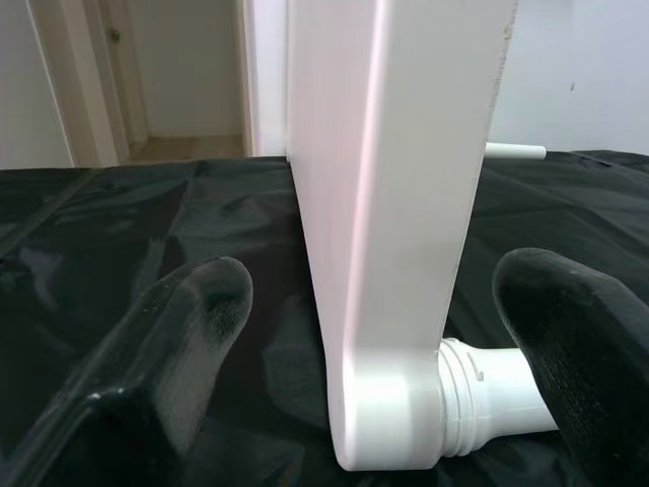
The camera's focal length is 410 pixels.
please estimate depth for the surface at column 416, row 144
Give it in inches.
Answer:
around 5in
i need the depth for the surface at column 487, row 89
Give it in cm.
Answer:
around 12cm
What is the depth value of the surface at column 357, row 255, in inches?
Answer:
around 5in
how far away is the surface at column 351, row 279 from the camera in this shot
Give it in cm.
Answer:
around 14cm
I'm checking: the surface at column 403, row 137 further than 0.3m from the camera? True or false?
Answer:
false
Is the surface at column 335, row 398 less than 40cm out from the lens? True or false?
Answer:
true
